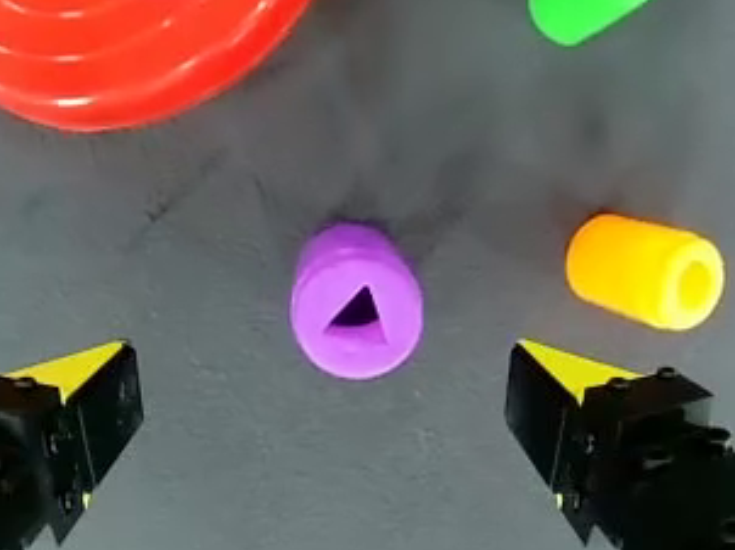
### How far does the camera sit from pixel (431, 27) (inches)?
6.3 in

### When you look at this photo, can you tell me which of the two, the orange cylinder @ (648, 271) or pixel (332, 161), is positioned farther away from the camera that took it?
pixel (332, 161)

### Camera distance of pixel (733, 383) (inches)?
8.0 in

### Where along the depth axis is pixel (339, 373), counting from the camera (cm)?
12.4 cm

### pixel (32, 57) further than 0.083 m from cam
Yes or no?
yes

